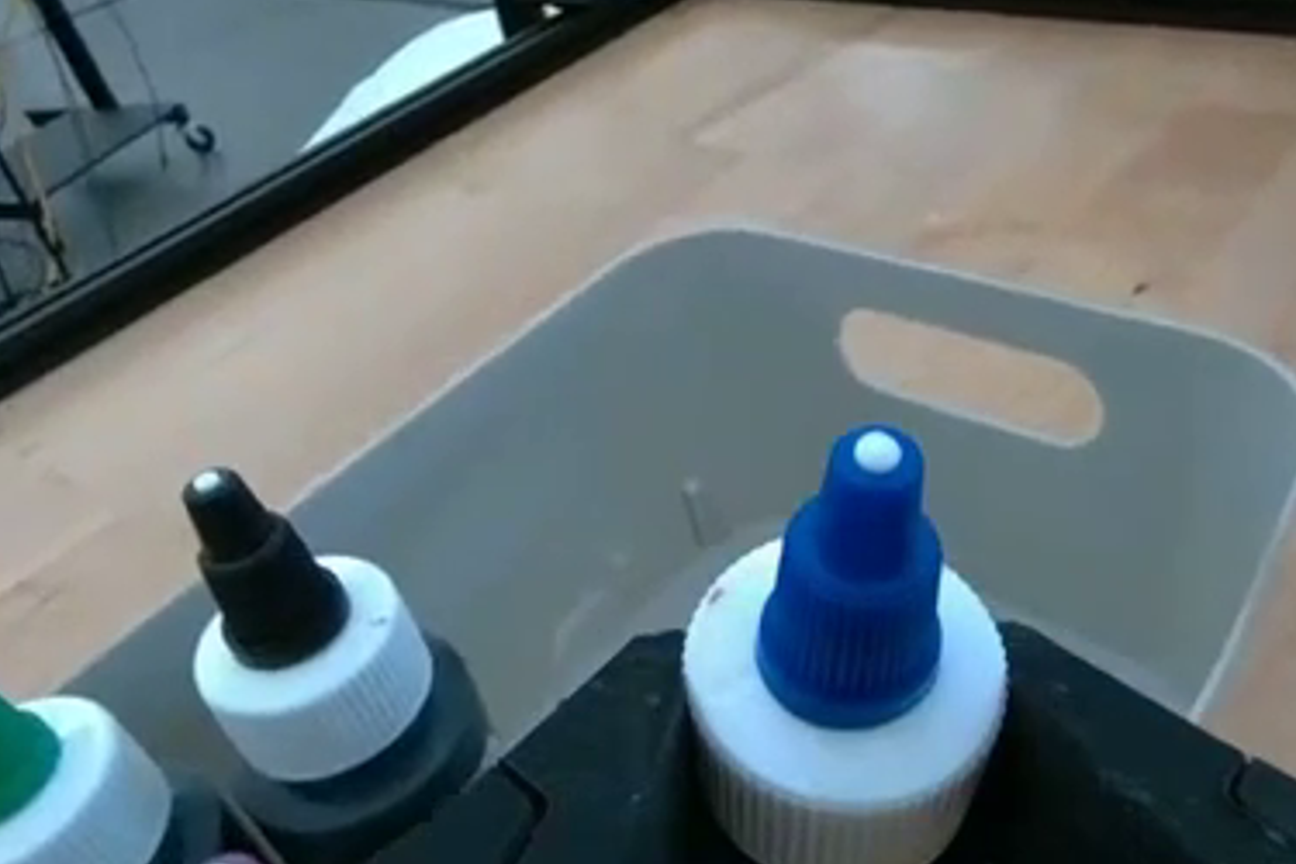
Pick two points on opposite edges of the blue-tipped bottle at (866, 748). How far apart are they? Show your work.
True size: about 2.2 cm
Edge pixels: (702, 747), (988, 750)
Apparent size = sqrt((988 - 702)^2 + (750 - 747)^2) = 286 px
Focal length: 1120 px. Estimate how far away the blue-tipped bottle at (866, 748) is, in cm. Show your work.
Depth = focal length * true size / apparent size = 1120 * 2.2 / 286 = 8.6 cm
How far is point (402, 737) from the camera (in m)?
0.145
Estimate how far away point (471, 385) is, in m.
0.220
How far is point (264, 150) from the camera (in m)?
2.942
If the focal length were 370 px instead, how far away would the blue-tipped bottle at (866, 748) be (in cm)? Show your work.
Depth = focal length * true size / apparent size = 370 * 2.2 / 286 = 2.8 cm
